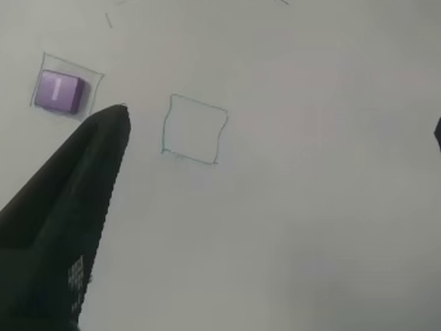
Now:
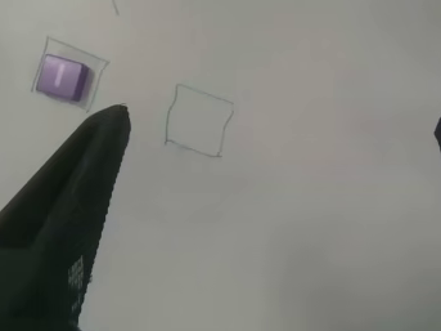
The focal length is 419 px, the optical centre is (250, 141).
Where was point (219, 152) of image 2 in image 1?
[215, 159]
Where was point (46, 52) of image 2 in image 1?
[43, 67]
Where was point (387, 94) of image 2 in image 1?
[379, 96]
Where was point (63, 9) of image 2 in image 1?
[58, 25]
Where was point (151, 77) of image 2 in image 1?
[145, 88]
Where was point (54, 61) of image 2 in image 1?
[51, 76]
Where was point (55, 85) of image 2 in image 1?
[53, 99]
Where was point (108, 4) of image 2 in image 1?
[102, 19]
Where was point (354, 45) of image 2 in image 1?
[344, 49]
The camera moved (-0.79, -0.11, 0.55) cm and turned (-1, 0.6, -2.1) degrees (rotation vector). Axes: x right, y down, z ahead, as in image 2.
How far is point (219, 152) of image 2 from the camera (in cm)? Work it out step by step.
In image 1: (215, 159)
Lens distortion: small
Corrected for the turn = (215, 159) rotated by (1, -0.6, 2.1) degrees = (210, 150)
Disparity in x = 210 - 219 = -9 px, too small to triangulate
Depth ≈ 34.3 cm
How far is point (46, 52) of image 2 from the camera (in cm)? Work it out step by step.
In image 1: (43, 67)
Lens distortion: small
Corrected for the turn = (43, 67) rotated by (1, -0.6, 2.1) degrees = (40, 51)
Disparity in x = 40 - 46 = -6 px, too small to triangulate
Depth ≈ 33.4 cm
